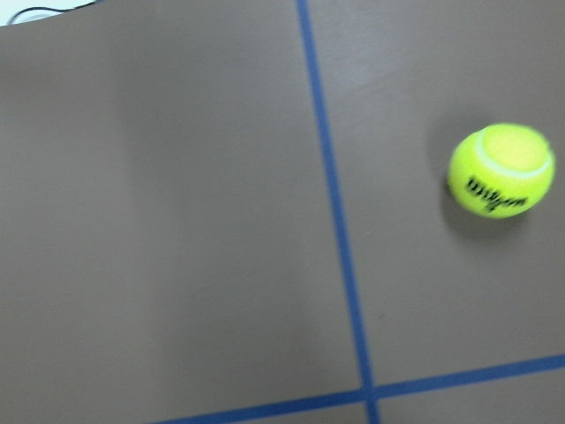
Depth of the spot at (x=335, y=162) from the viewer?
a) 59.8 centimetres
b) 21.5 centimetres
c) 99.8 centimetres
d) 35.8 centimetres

d

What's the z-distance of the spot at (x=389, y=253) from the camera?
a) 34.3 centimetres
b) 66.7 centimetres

a

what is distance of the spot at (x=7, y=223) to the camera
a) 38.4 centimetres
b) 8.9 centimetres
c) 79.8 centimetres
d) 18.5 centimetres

a

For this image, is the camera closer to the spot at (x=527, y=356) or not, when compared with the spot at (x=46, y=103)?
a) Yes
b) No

a

